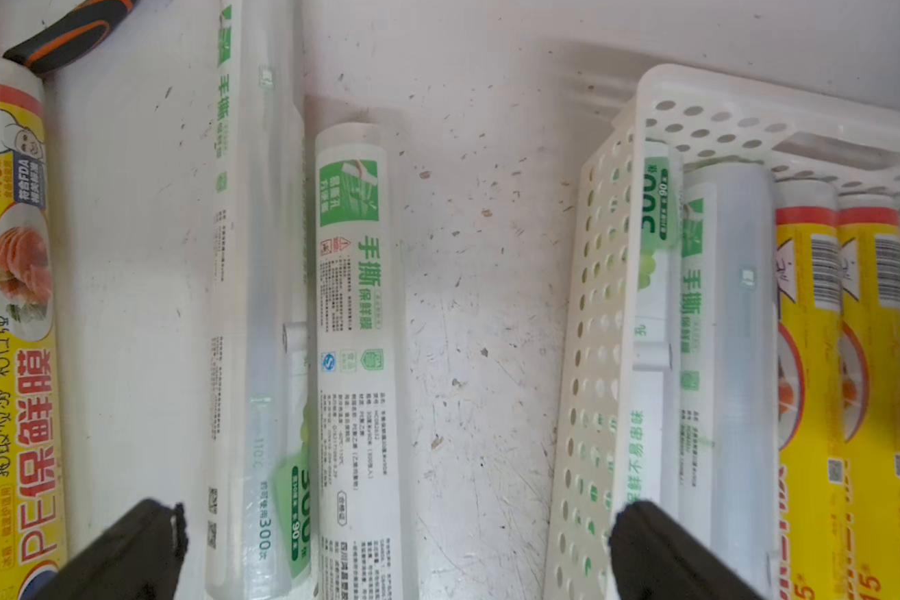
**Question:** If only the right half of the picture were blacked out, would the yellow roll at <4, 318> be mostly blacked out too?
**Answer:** no

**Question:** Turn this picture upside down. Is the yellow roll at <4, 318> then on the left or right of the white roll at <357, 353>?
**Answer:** right

